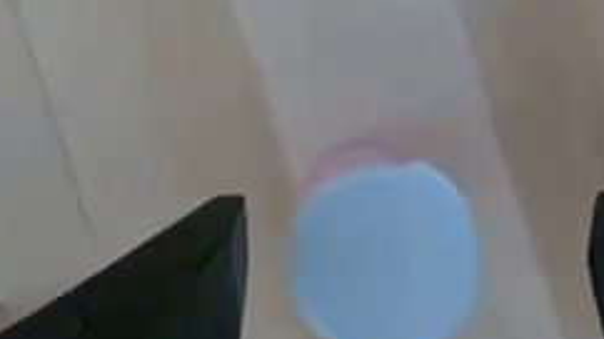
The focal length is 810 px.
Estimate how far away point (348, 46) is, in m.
0.169
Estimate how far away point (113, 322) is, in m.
0.068
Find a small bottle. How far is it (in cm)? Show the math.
Pixel: (383, 275)
Edges: (293, 253), (477, 253)
Size in pixels = 477 - 293 = 184 px
Real size ≈ 2.4 cm
Depth = focal length · real size / size in pixels = 810 · 2.4 / 184 = 10.6 cm
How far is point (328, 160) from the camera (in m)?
0.169
